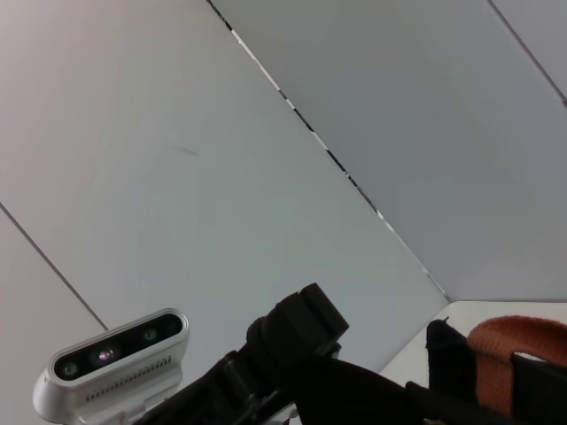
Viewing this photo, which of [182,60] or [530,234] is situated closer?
[530,234]

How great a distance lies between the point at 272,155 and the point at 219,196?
10.1 centimetres

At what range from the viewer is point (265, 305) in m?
0.771

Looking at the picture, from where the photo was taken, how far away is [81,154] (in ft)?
2.407

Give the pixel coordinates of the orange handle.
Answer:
(494, 368)

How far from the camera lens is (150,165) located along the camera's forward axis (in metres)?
0.752

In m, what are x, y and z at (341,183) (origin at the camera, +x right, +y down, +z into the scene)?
(0.079, -0.046, 0.818)

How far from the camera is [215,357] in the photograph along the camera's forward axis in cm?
74.8

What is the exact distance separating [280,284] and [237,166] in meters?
0.183

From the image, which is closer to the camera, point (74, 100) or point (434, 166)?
point (434, 166)

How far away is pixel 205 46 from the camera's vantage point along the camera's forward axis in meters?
0.789

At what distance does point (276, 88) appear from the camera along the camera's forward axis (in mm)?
806

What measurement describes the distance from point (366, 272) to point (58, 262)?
433 mm

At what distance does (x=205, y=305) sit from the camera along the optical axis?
2.464ft

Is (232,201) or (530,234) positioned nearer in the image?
(530,234)

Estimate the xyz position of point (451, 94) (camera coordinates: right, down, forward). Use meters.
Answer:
(0.161, -0.119, 0.538)

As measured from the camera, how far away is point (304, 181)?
804 mm

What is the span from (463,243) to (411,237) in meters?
0.107
